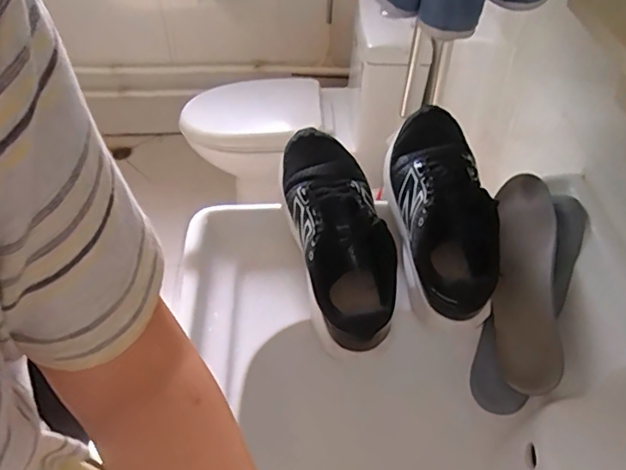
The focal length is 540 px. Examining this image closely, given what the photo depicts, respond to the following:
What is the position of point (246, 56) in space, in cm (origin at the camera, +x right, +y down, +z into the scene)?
(-27.0, -73.4, 222.6)

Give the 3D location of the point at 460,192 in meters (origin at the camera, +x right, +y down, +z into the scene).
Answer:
(0.159, -0.046, 0.568)

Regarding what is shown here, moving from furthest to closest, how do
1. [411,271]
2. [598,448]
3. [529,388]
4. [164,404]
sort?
[411,271], [529,388], [598,448], [164,404]

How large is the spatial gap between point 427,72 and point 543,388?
1007 millimetres

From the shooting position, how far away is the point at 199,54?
2.246m

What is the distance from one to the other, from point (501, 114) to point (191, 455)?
3.801ft

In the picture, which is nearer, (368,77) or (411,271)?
(411,271)

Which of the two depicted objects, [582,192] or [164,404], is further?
[582,192]

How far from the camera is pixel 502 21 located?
47.33 inches

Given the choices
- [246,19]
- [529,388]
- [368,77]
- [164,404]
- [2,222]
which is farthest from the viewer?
[246,19]

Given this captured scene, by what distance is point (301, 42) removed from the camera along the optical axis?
2.160 metres

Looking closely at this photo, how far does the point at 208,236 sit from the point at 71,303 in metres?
0.386

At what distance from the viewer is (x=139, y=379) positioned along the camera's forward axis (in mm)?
312

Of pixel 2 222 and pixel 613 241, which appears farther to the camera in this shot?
pixel 613 241

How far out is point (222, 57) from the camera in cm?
224.0

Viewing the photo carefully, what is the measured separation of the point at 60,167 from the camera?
23.9 cm

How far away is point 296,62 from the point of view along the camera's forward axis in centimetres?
218.2

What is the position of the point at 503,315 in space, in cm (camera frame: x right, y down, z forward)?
(20.6, 8.7, 56.9)

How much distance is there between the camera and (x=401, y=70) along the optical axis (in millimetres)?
1302

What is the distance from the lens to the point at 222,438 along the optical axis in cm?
31.0

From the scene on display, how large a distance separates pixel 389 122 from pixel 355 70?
65.9 cm

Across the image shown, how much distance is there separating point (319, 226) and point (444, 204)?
138 millimetres

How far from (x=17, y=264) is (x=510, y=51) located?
1.218 metres
